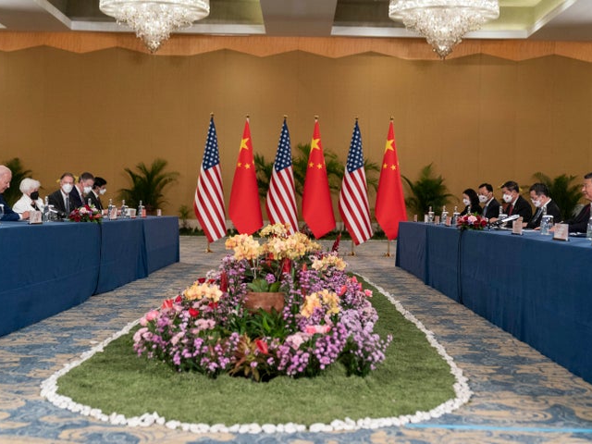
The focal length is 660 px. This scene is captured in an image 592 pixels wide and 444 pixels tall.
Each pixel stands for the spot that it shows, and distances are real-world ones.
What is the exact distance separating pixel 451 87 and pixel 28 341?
42.8ft

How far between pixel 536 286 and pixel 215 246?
382 inches

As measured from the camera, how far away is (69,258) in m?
5.95

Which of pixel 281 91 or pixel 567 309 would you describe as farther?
pixel 281 91

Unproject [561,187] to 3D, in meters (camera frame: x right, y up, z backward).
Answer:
(6.01, 0.78, -14.91)

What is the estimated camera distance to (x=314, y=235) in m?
11.1

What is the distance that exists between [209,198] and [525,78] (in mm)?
8783

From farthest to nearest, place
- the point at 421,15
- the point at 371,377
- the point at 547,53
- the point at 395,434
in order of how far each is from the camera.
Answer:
the point at 547,53 → the point at 421,15 → the point at 371,377 → the point at 395,434

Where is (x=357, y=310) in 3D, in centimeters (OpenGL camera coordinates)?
(41, -59, -437)

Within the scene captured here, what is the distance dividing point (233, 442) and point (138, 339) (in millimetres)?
1188

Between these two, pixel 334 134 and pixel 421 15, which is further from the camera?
pixel 334 134

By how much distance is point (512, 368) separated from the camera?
3.92 m

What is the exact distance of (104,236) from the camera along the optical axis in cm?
696

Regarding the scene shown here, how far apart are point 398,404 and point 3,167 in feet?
13.9

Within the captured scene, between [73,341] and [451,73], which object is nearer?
[73,341]

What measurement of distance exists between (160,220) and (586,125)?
35.3 feet

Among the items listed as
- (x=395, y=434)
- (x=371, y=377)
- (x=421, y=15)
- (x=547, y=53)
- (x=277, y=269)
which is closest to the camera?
(x=395, y=434)

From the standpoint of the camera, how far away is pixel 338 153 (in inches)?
618

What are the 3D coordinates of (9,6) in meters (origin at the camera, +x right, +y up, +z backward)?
(-5.75, 4.32, -13.16)

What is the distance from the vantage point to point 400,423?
282cm

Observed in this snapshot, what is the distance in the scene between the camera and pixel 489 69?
15541 mm

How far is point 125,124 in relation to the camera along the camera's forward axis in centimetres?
1566

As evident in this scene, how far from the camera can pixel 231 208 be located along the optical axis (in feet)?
37.6
